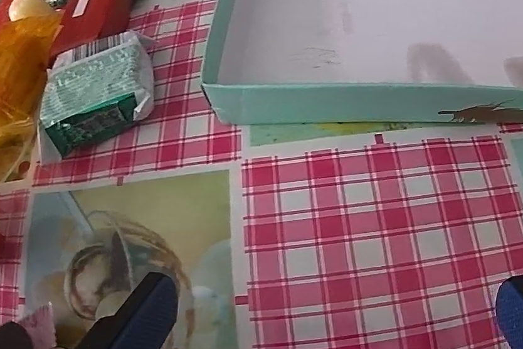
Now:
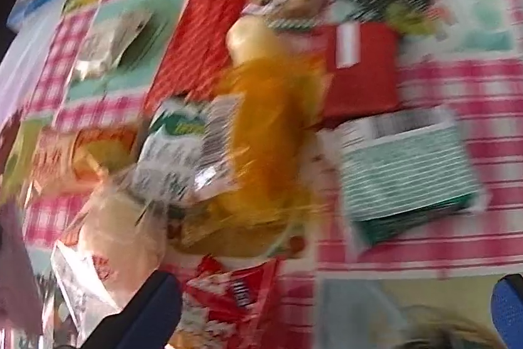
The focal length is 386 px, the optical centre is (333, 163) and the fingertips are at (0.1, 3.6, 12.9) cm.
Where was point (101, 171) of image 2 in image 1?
out of view
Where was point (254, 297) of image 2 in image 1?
out of view
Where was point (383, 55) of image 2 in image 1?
[106, 3]
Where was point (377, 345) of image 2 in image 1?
[65, 252]
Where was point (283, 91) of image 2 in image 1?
[25, 39]
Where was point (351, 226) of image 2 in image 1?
[47, 139]
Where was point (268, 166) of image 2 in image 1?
out of view
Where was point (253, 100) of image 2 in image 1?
out of view
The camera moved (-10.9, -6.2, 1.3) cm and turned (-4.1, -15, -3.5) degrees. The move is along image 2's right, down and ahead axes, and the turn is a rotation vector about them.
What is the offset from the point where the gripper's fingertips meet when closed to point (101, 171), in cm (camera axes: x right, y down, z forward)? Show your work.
In image 1: out of view, so can't triangulate
Depth by eye ≈ 20.6 cm
Right of the camera ≈ -14.3 cm
Down from the camera ≈ 0.5 cm
From the fingertips = (right, down, depth) - fingertips = (-14.3, 0.5, 20.6) - (0.1, 3.6, 12.9) = (-14.4, -3.1, 7.7) cm
Would the fingertips close on that exact spot? no
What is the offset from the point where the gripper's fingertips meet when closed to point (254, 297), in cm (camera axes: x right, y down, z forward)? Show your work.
In image 1: out of view, so can't triangulate
Depth by eye ≈ 14.7 cm
Right of the camera ≈ -3.2 cm
Down from the camera ≈ 5.4 cm
From the fingertips = (right, down, depth) - fingertips = (-3.2, 5.4, 14.7) - (0.1, 3.6, 12.9) = (-3.3, 1.8, 1.8) cm
Would the fingertips close on that exact spot? no
